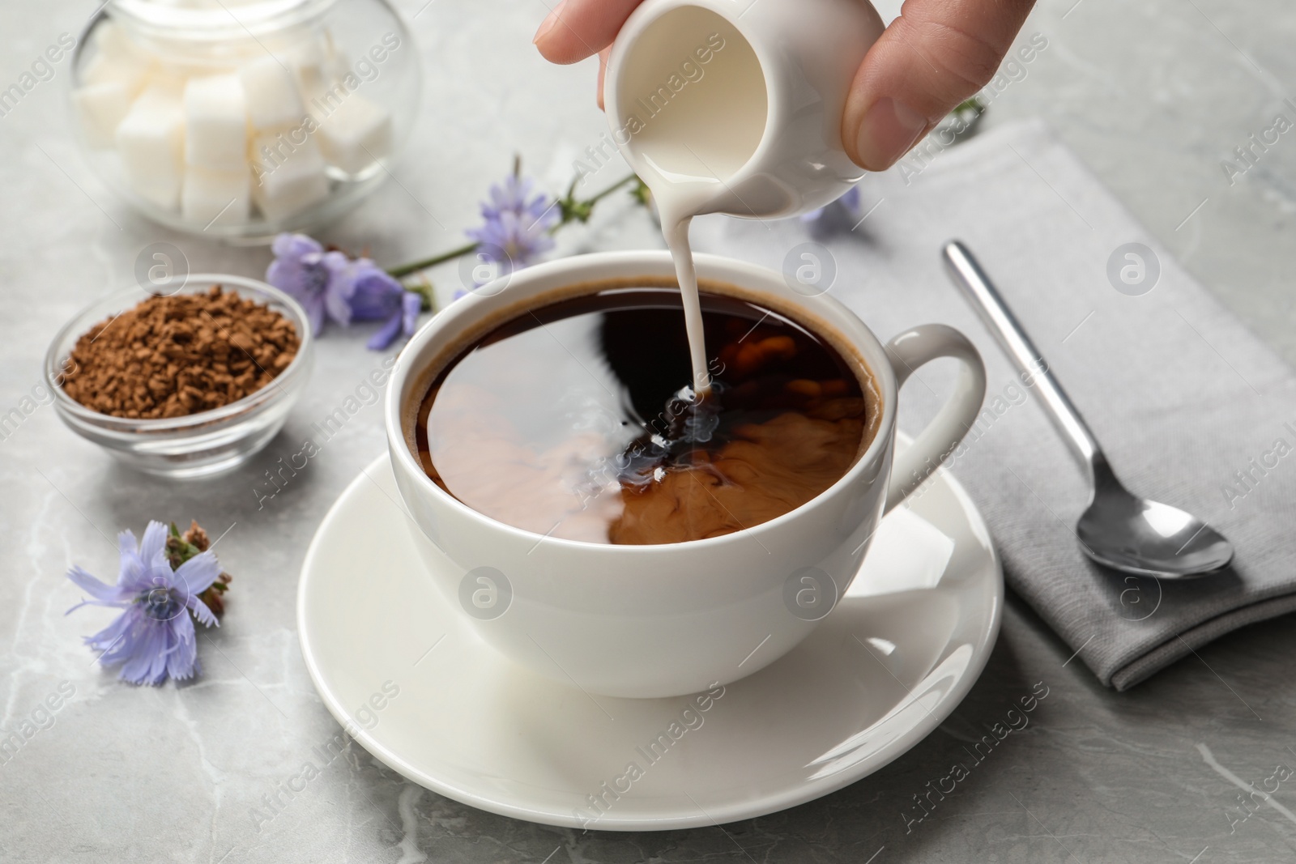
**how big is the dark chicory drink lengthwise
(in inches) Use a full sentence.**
The maximum extent of the dark chicory drink is roughly 4.0 inches.

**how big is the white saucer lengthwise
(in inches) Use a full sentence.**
The maximum extent of the white saucer is roughly 5.5 inches.

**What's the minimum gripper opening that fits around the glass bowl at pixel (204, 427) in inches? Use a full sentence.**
To fit around the glass bowl at pixel (204, 427), the fingers should spread 2.5 inches.

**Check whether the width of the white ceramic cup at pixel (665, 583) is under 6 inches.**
Yes

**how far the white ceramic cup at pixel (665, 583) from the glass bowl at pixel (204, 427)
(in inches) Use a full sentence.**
A straight line from the white ceramic cup at pixel (665, 583) to the glass bowl at pixel (204, 427) would be 6.1 inches long.

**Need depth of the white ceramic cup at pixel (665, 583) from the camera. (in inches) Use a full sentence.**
The white ceramic cup at pixel (665, 583) appears at a camera distance of 13.7 inches.

